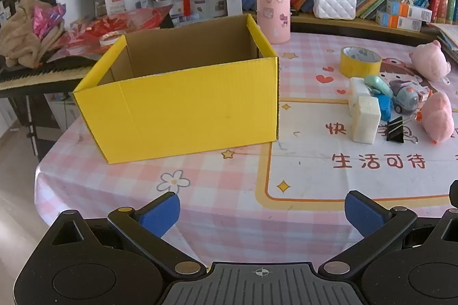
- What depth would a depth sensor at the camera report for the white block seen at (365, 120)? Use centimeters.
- 30.4 centimetres
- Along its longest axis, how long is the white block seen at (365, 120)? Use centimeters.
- 6.2 centimetres
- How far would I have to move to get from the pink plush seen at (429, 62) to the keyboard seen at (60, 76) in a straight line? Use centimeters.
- 93.9 centimetres
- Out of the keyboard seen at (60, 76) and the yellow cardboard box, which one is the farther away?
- the keyboard
